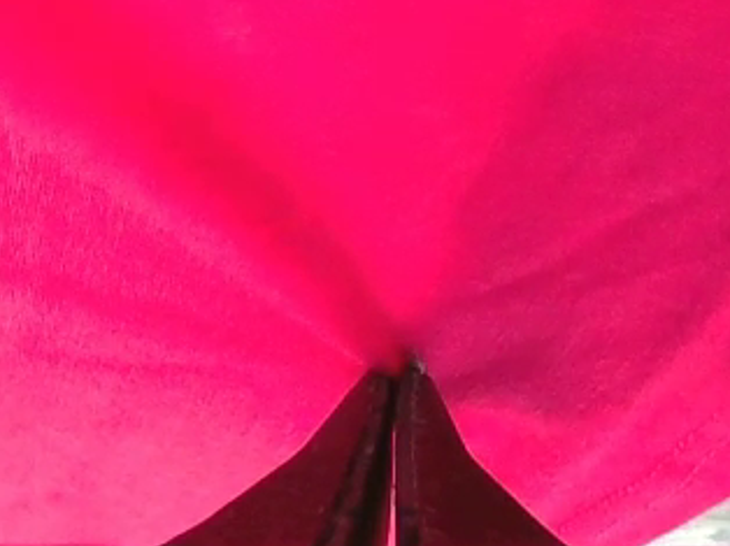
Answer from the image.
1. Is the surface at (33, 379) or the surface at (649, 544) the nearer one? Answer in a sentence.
Comparing the surface at (33, 379) and the surface at (649, 544), the smaller distance from the camera belongs to the surface at (33, 379).
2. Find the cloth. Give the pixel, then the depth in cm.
(363, 5), 10.1 cm
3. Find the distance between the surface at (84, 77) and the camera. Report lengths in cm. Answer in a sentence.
The depth at the surface at (84, 77) is 10.8 cm.
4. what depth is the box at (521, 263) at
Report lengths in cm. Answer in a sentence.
No box in view, so I can't say.
